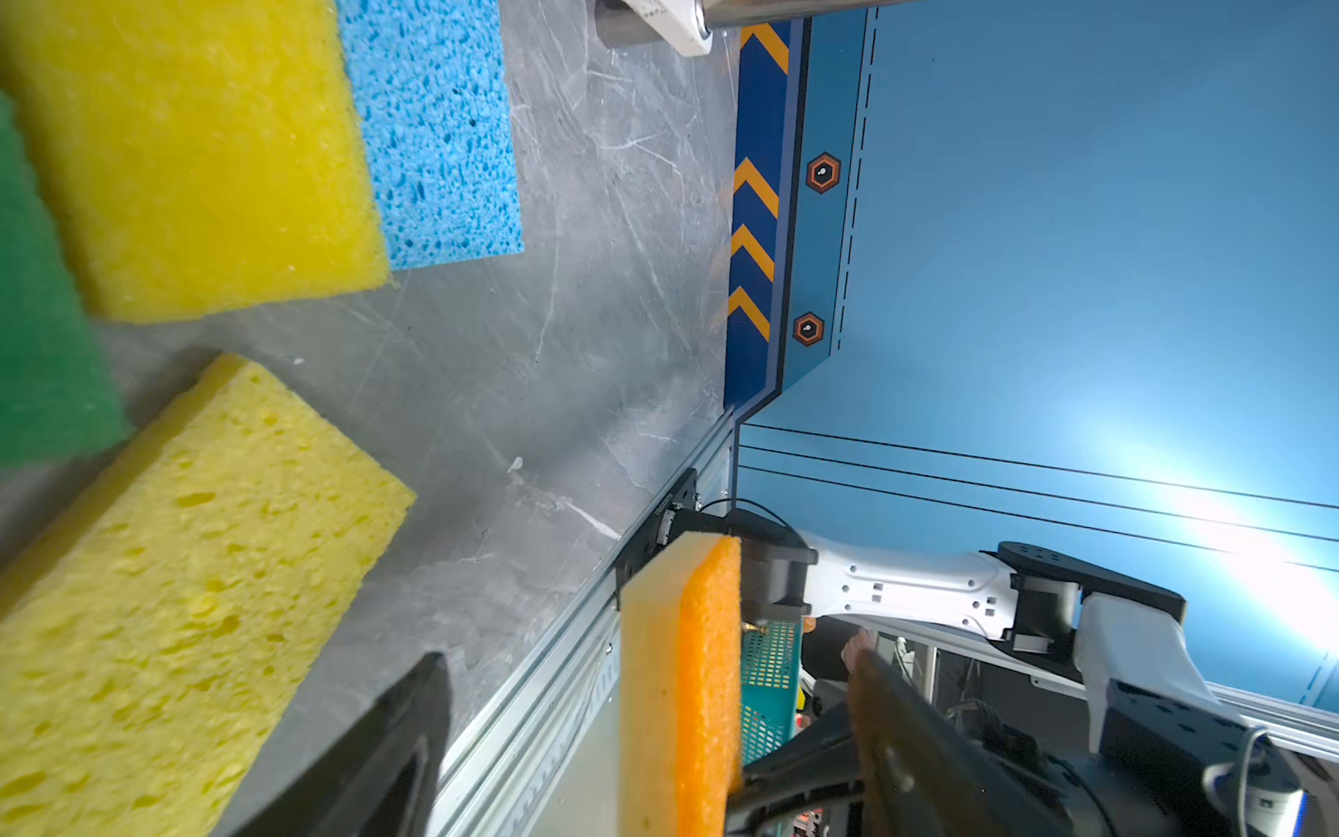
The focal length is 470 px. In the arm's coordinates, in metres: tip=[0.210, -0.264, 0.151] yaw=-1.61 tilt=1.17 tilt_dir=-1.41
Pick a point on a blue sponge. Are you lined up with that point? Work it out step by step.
Blue sponge: at (420, 47)
Spot straight below the gripper: (264, 547)
Offset right in the image: about 0.076 m
Offset up in the image: about 0.144 m
Image right, in the arm's axes = (cos(yaw), sin(yaw)) = (cos(-1.61), sin(-1.61)) = (-0.039, -0.999)
Image up, in the arm's axes = (-sin(yaw), cos(yaw)) = (0.999, -0.039)
Move = offset right * image right + offset up * image up = 0.076 * (-0.039, -0.999) + 0.144 * (0.999, -0.039) = (0.141, -0.082) m
New position = tip + move = (0.210, -0.264) + (0.141, -0.082) = (0.351, -0.346) m
Distance to move = sqrt(0.141^2 + (-0.082)^2) = 0.163 m
Lined up (within 0.02 m)? 0.163 >= 0.02, so no
